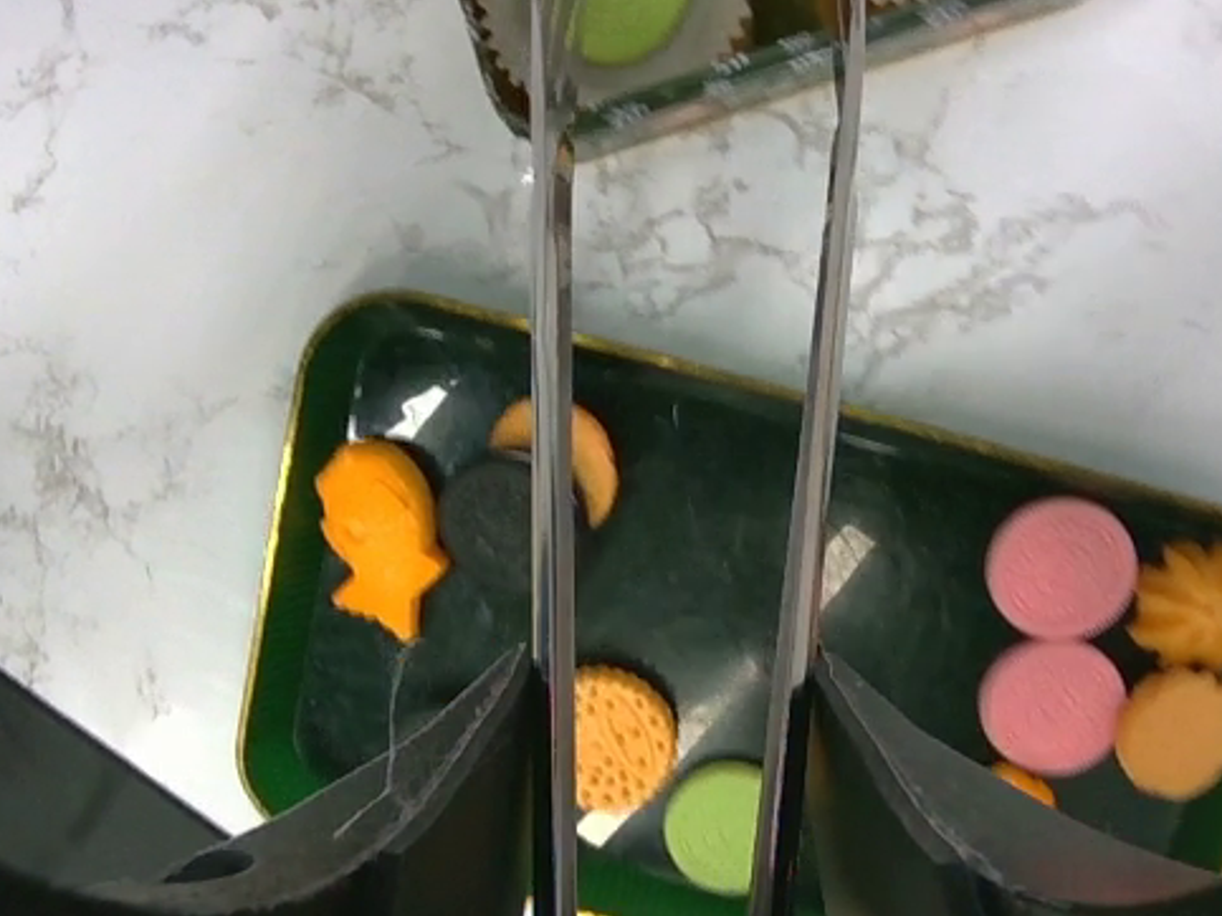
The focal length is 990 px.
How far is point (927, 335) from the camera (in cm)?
30.0
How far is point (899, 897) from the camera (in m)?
0.084
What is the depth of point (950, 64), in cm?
28.3
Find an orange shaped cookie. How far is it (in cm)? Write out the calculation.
Location: (375, 497)
Endpoints: (369, 442), (398, 638)
Apparent size = √((398 − 369)² + (638 − 442)²) = 198 px
Real size ≈ 6.3 cm
Distance from the camera = focal length × real size ÷ apparent size = 990 × 6.3 ÷ 198 = 31.5 cm
